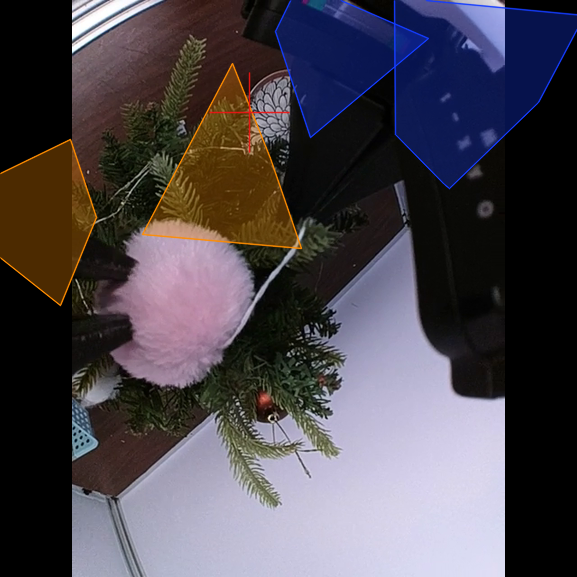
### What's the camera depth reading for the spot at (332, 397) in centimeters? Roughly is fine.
about 62cm

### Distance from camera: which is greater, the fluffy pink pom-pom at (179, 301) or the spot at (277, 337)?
the spot at (277, 337)

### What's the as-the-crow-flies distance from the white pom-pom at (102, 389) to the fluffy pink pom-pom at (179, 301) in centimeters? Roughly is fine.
about 9cm

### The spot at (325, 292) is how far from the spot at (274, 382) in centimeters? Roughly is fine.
about 58cm

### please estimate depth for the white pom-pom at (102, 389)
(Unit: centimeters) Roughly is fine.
about 13cm

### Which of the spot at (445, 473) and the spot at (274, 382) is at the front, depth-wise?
the spot at (274, 382)

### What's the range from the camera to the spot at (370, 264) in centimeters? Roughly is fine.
about 78cm

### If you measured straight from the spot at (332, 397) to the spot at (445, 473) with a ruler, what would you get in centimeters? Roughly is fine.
about 29cm

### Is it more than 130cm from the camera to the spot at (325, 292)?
no

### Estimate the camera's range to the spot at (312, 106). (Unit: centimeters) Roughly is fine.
about 8cm

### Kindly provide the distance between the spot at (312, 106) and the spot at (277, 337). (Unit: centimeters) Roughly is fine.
about 11cm

